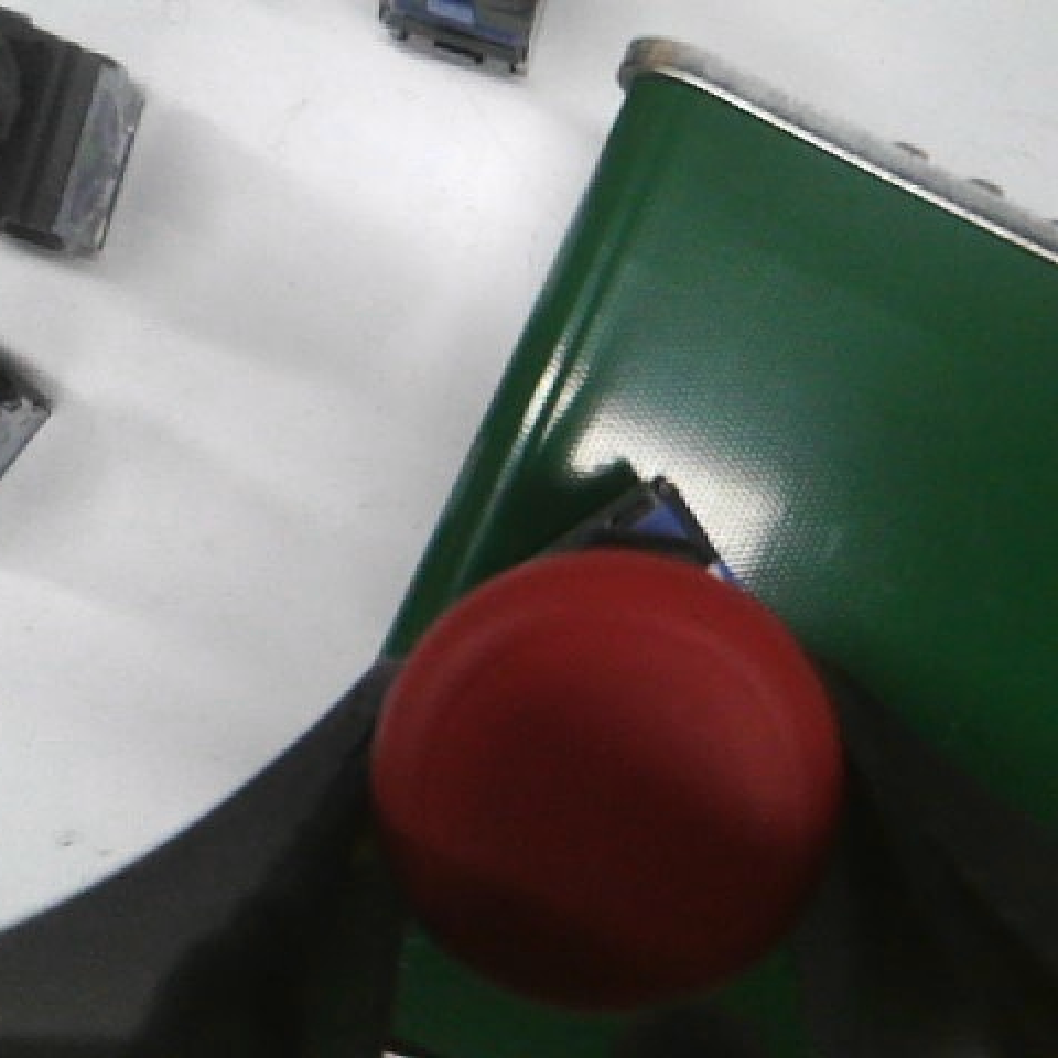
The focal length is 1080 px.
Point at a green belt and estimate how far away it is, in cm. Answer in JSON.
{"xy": [955, 532], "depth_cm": 16.8}
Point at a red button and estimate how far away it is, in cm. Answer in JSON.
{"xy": [607, 772], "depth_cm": 9.4}
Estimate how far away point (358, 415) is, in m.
0.227
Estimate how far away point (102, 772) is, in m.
0.227
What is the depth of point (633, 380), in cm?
16.3
